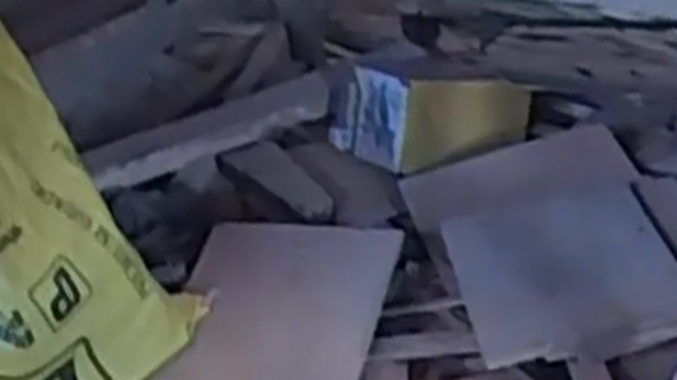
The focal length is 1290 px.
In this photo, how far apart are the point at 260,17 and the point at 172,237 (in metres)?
0.895

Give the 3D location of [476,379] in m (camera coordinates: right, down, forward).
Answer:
(0.192, 0.264, 1.800)

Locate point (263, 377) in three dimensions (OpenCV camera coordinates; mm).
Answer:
(-104, 263, 1820)

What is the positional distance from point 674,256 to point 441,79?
0.603 meters

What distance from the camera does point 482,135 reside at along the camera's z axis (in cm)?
227.5

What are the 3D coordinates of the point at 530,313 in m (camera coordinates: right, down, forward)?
(0.256, 0.165, 1.716)

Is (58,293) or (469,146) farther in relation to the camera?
(469,146)

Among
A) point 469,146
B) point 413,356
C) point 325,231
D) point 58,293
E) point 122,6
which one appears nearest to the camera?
point 58,293

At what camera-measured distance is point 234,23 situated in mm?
2965

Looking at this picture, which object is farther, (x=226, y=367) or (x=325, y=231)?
(x=325, y=231)

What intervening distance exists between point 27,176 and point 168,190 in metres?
0.649

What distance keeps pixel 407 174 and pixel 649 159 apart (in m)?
0.411

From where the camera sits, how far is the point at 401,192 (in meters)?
2.187

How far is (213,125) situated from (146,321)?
0.702 m

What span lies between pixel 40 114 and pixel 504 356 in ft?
2.351

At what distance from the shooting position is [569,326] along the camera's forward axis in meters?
1.689

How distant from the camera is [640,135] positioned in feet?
7.287

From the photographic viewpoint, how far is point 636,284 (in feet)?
5.660

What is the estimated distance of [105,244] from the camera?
5.712 ft

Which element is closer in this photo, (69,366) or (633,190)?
(69,366)

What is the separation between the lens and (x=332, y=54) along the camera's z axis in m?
2.737

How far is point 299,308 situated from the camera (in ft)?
6.268

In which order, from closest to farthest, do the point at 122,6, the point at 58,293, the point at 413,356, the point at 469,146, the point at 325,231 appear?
the point at 58,293 < the point at 413,356 < the point at 325,231 < the point at 469,146 < the point at 122,6
